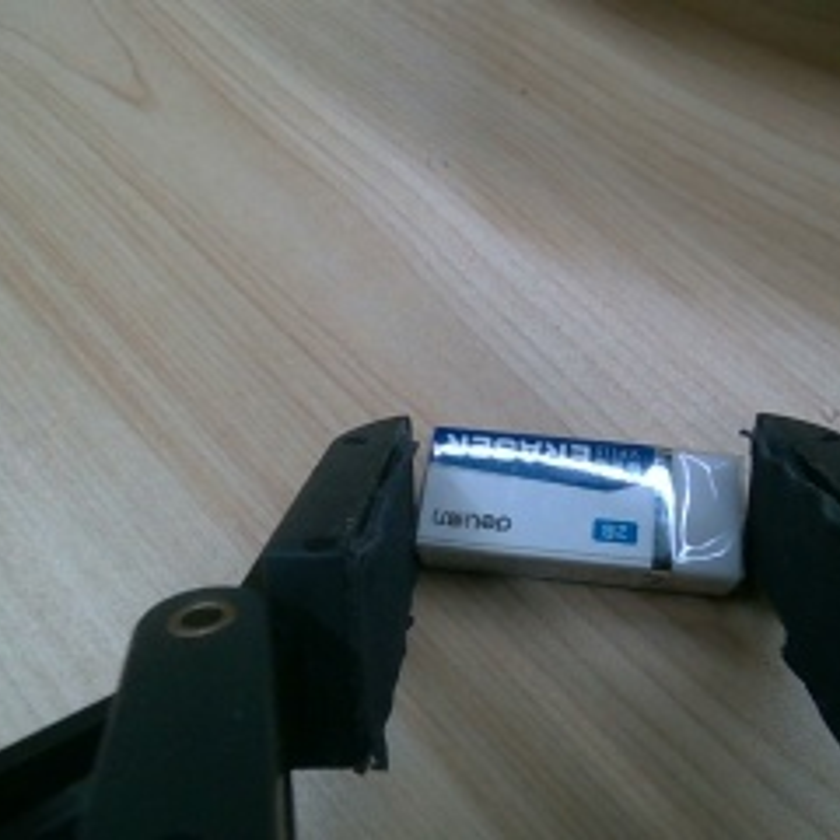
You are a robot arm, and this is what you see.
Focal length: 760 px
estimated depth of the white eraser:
10.2 cm
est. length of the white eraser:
3.8 cm
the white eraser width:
1.9 cm
